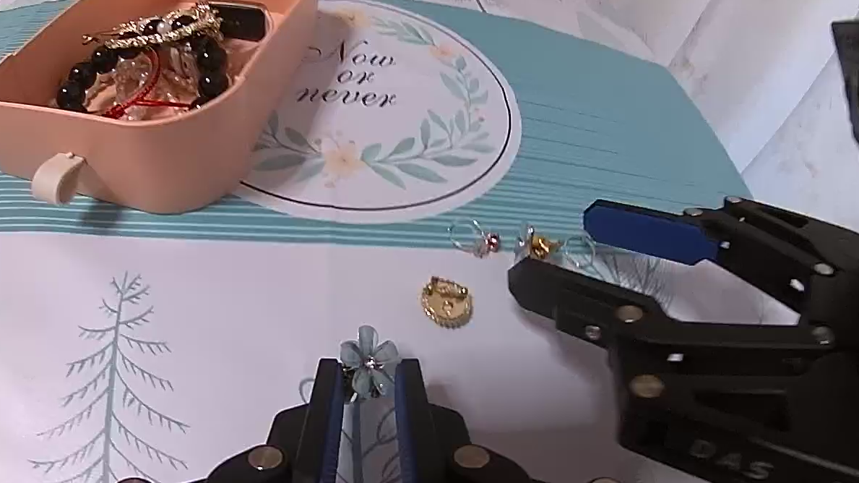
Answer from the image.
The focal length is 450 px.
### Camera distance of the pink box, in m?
0.146

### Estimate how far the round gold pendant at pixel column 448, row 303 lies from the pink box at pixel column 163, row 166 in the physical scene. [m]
0.117

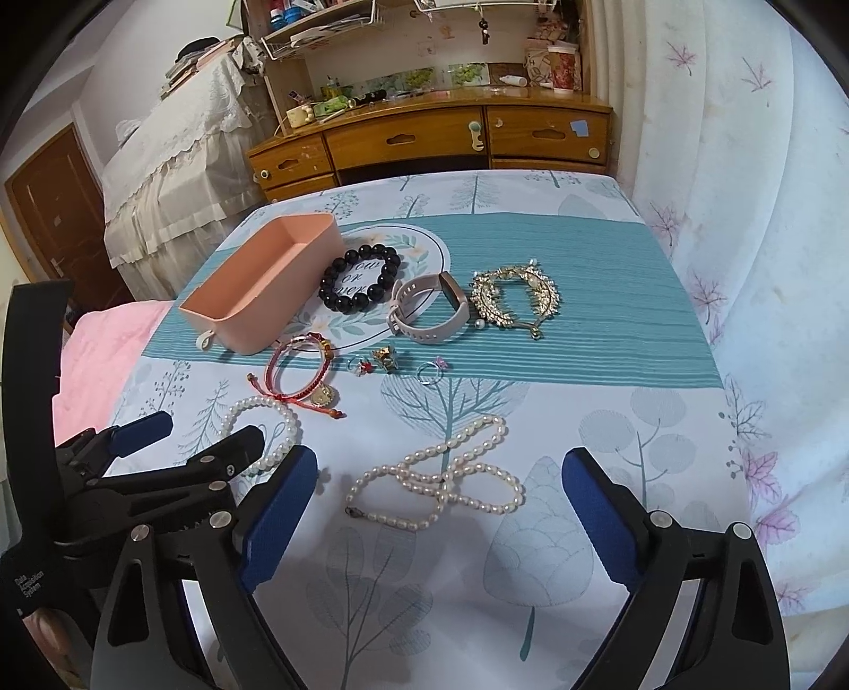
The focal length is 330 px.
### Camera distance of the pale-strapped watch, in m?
0.272

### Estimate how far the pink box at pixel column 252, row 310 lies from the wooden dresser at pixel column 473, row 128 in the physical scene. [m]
0.798

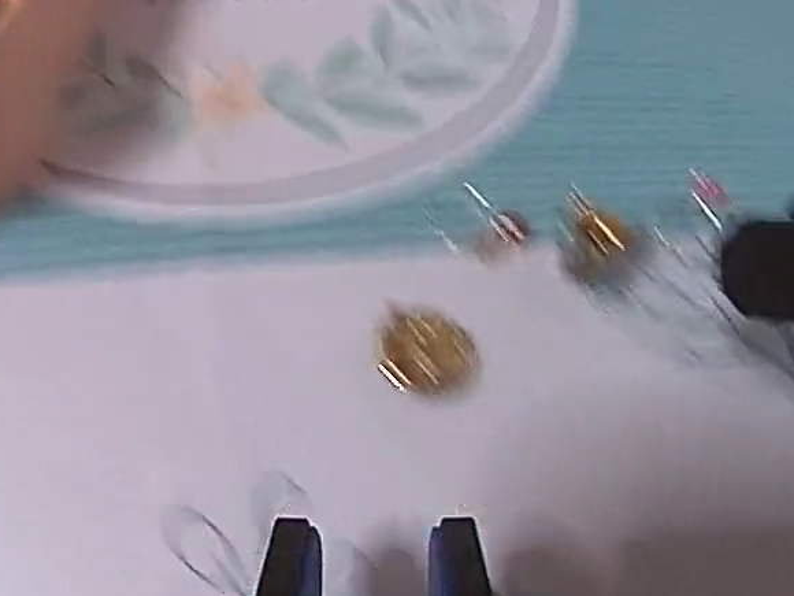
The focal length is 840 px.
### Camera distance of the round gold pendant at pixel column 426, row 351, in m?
0.175

